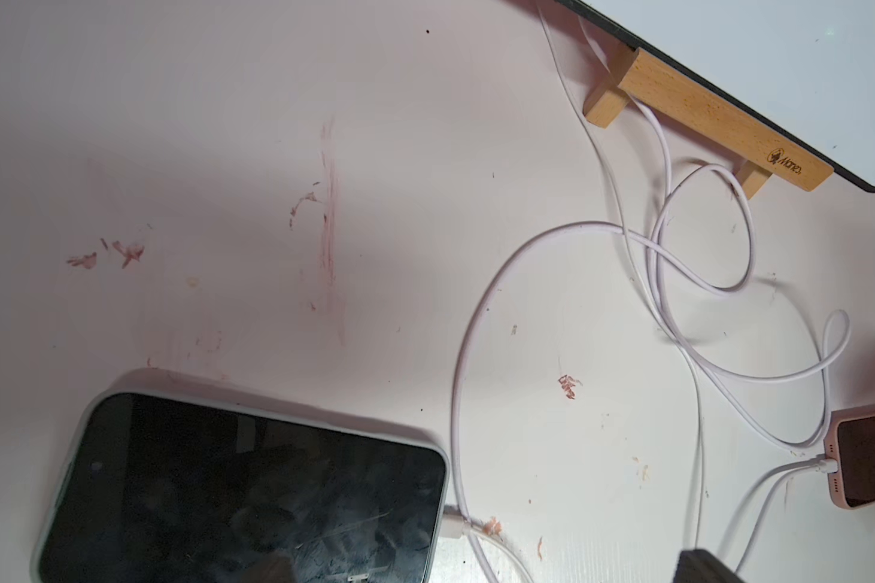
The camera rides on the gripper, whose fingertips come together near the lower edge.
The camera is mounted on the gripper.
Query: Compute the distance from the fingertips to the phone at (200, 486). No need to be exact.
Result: 5 inches
